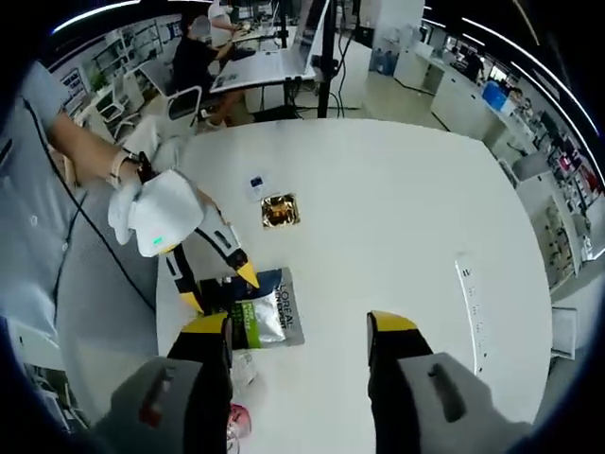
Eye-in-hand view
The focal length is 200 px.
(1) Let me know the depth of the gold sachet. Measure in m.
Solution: 0.356
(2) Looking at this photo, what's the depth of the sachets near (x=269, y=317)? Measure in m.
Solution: 0.266
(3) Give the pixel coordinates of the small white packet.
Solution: (x=255, y=184)
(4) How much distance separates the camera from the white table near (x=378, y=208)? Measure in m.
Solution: 0.362
